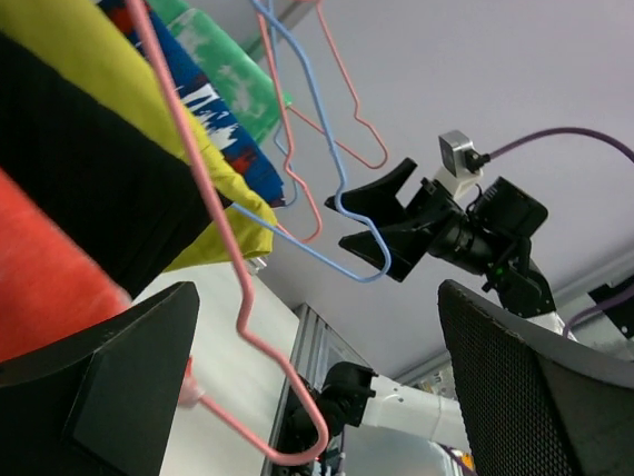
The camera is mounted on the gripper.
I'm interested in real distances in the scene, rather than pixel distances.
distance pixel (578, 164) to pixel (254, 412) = 0.692 m
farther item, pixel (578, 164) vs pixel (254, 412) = pixel (578, 164)
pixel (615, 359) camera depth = 0.083 m
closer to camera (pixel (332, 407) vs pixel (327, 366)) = pixel (332, 407)
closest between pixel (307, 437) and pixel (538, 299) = pixel (538, 299)
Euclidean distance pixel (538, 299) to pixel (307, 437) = 0.388 m
